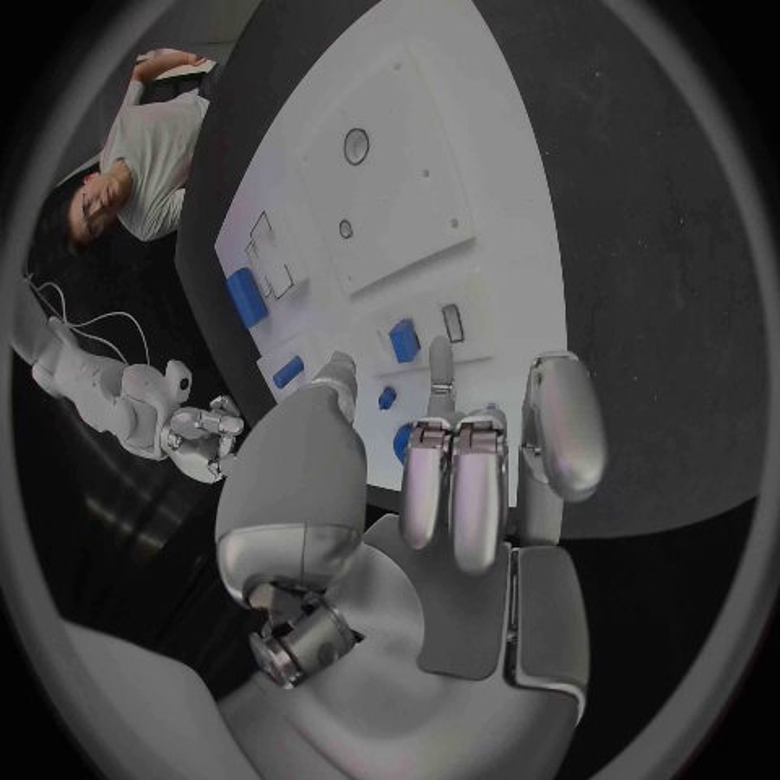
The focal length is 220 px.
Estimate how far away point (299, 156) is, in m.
0.134
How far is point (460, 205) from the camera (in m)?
0.111
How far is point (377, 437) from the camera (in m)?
0.273
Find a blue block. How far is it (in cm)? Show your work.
Position in the image: (247, 299)
Endpoints: (235, 271), (257, 322)
Span in the image = √((257 − 235)² + (322 − 271)²) = 56 px
Physical span ≈ 6.0 cm
Distance = focal length × physical span / span in the image = 220 × 6.0 / 56 = 23.6 cm
